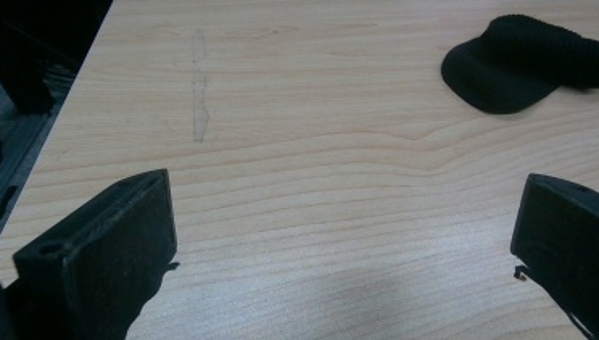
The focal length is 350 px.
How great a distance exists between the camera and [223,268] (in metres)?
0.139

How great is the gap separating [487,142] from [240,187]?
141 millimetres

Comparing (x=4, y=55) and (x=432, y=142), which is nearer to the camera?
(x=432, y=142)

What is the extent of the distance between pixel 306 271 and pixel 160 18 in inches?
11.07

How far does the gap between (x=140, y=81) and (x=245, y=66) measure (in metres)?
0.072

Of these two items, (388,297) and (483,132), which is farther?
(483,132)

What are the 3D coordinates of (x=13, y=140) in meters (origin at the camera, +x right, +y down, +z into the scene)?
(-0.897, -0.091, 1.121)

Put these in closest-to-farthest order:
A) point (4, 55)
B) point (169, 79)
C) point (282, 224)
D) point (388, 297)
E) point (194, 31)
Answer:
point (388, 297), point (282, 224), point (169, 79), point (194, 31), point (4, 55)

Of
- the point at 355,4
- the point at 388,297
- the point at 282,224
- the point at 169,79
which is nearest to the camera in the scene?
the point at 388,297

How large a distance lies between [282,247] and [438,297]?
2.53 inches

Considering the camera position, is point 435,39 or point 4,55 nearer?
point 435,39

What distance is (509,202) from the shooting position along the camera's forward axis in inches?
6.49

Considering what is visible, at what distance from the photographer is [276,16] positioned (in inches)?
12.84

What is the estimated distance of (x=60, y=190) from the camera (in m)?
0.167

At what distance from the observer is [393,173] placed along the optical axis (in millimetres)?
178

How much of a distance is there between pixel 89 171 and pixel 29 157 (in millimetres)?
1146

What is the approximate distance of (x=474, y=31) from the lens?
0.316 metres

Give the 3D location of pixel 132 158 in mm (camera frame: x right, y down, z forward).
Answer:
(-86, -6, 184)

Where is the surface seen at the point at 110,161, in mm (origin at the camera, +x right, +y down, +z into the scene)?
(-97, -4, 181)

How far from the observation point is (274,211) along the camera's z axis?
160mm

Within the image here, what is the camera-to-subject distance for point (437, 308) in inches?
5.01

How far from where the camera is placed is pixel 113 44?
0.911 ft

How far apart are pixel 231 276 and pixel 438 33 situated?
282 millimetres
